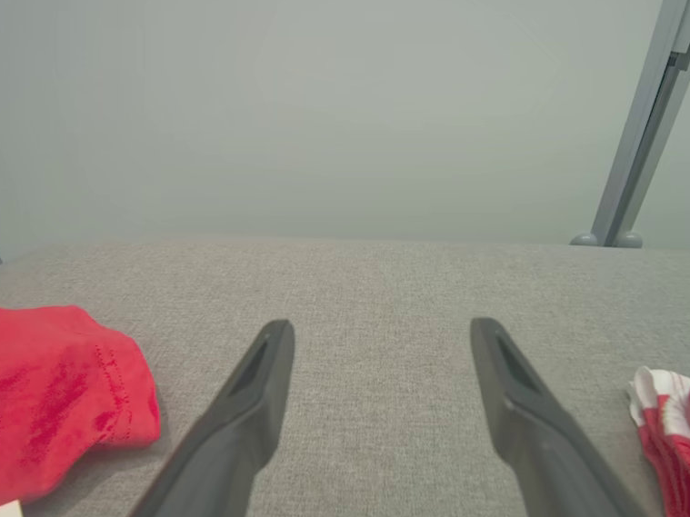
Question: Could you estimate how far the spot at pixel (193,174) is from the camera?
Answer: 26.4 inches

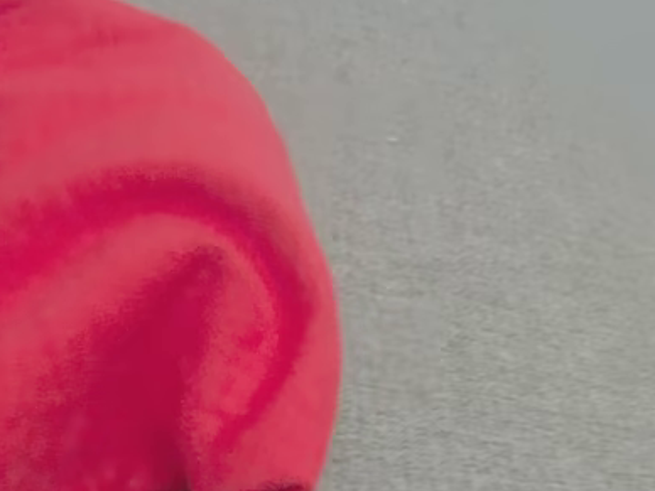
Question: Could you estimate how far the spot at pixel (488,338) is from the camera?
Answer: 8.1 inches

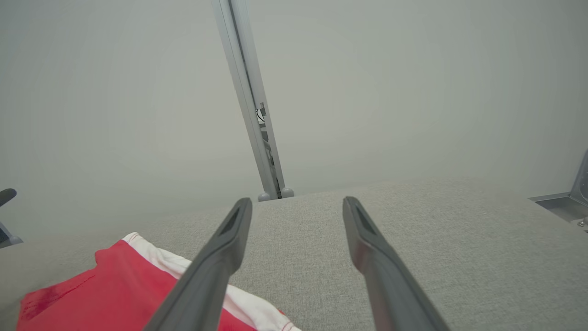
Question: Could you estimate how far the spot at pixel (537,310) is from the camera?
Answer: 6.5 inches

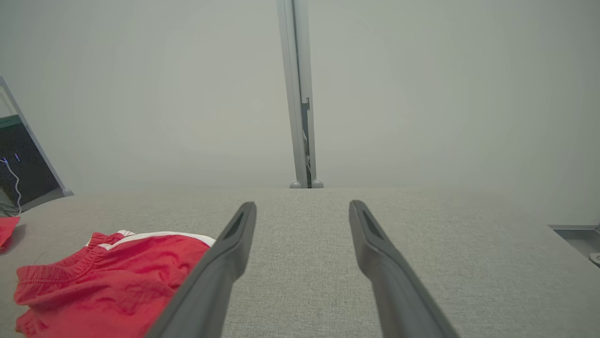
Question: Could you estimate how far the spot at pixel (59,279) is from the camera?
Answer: 9.1 inches

